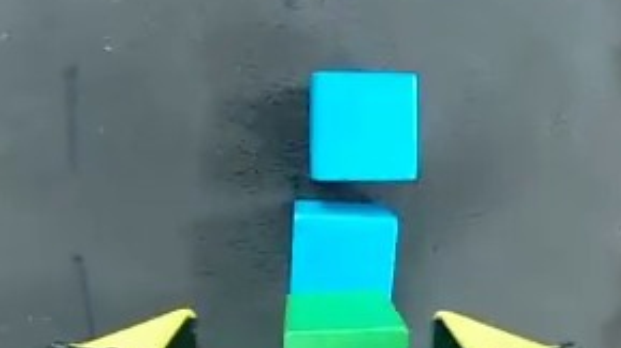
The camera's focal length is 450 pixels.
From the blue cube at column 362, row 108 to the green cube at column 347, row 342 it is 6.3 centimetres.
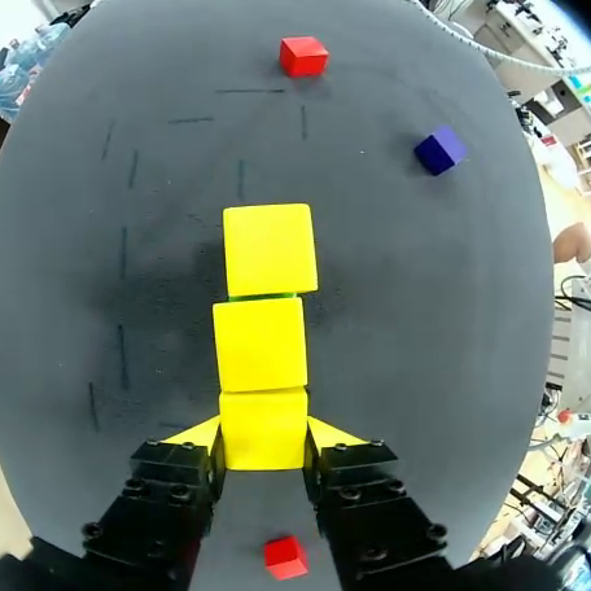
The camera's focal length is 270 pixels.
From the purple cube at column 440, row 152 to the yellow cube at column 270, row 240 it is 18.4 centimetres.
